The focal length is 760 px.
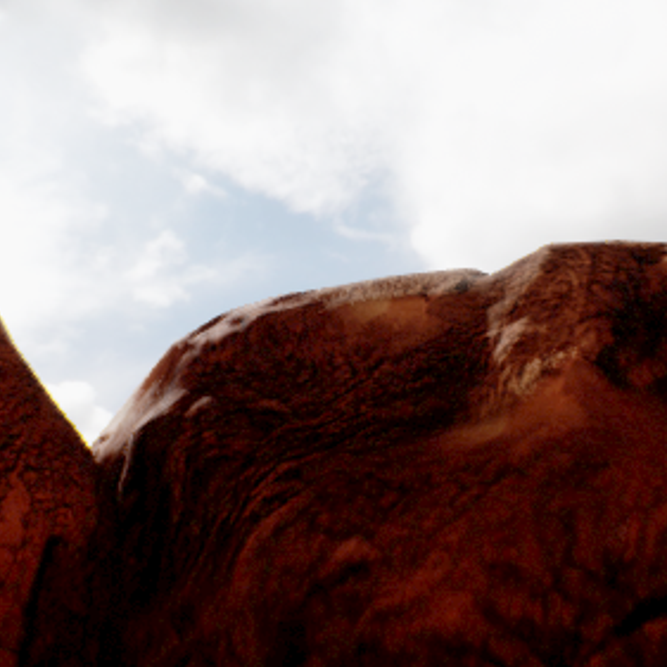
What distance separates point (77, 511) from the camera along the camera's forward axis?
1106 cm

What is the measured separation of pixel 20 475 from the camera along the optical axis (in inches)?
404

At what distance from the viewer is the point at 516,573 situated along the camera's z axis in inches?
318

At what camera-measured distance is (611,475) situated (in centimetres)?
834

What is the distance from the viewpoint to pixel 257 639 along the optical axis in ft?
30.8

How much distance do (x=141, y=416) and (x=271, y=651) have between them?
577 cm

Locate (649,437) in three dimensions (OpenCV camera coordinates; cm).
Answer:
(367, 120, 862)

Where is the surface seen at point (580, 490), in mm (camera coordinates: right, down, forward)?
(2799, 1750, 8449)

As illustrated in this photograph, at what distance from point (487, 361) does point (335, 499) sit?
2.90 metres

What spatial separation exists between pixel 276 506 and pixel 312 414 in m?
1.99

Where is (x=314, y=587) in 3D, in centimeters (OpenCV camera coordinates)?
(-19, 304, 933)

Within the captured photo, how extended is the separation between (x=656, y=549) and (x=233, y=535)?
5.58m

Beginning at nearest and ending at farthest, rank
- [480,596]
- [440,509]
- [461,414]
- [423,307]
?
[480,596]
[440,509]
[461,414]
[423,307]

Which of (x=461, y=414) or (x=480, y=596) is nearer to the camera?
(x=480, y=596)

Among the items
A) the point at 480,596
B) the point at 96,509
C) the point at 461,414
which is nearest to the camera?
the point at 480,596

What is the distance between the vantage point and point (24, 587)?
10.0m

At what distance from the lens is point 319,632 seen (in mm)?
8941

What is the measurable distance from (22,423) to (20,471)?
0.77 metres

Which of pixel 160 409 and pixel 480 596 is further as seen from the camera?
pixel 160 409

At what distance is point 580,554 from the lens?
7748 mm

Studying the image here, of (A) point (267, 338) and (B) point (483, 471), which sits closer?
(B) point (483, 471)

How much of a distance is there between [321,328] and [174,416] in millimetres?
2837

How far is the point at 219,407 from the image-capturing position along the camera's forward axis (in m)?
12.6
